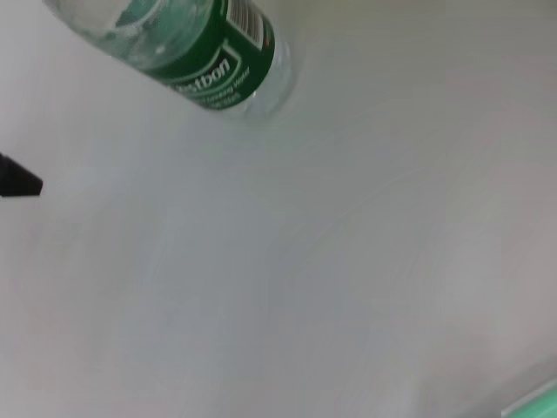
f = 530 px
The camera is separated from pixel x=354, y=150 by 26.8 cm.
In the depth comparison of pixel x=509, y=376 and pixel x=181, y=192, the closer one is pixel x=509, y=376.
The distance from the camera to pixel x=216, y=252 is 29.4 cm.
